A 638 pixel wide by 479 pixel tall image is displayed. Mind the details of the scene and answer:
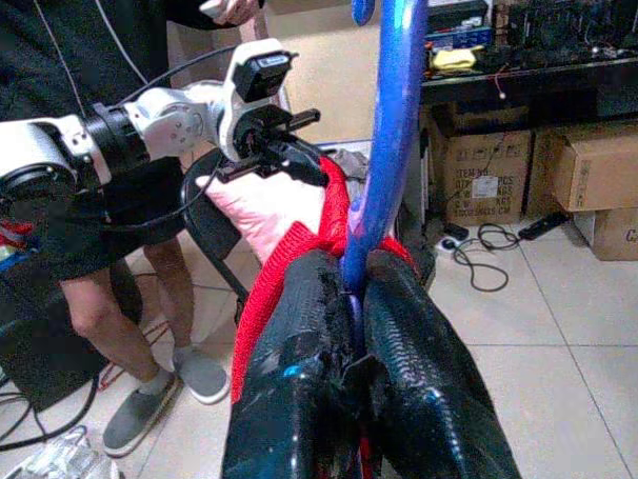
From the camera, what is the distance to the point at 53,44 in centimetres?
67.0

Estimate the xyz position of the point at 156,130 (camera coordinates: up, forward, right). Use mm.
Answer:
(101, 385, -150)

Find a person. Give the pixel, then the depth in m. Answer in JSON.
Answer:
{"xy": [96, 247], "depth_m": 0.897}

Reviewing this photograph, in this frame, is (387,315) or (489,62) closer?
(387,315)

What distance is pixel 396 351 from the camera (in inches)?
2.49

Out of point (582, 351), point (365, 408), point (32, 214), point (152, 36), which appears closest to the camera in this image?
point (365, 408)

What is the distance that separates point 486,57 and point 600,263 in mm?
738

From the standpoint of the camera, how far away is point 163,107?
37.9 centimetres

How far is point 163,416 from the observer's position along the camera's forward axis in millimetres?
1175

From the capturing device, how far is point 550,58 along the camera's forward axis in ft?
3.852

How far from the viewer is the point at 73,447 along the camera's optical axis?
1050 millimetres

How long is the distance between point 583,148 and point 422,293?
1426 mm

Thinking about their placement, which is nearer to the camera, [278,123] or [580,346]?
[278,123]

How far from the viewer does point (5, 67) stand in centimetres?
64.3

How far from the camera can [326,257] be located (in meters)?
0.089

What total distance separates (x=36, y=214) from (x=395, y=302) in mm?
369

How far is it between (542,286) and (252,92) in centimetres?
122.2

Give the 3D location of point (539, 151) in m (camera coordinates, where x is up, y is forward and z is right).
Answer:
(0.319, 1.512, 0.793)
